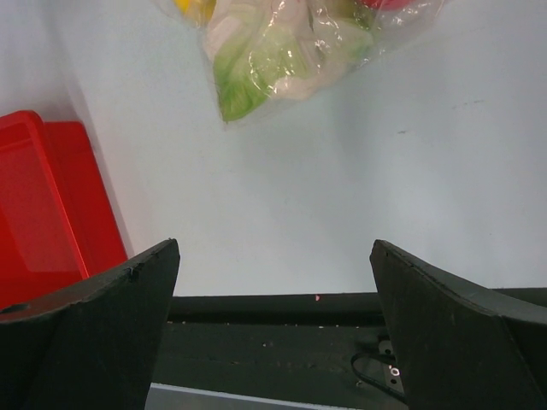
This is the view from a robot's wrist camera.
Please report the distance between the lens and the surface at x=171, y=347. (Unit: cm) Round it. Roughly 52 cm from the viewpoint.
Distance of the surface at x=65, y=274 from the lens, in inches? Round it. The depth is 23 in.
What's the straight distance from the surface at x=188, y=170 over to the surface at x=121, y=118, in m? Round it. Approximately 0.12 m.
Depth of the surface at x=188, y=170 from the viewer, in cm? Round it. The camera is 41 cm from the surface at x=188, y=170.
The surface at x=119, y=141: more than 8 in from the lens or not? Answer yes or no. Yes
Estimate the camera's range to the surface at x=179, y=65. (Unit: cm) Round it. The surface at x=179, y=65 sits about 38 cm away.
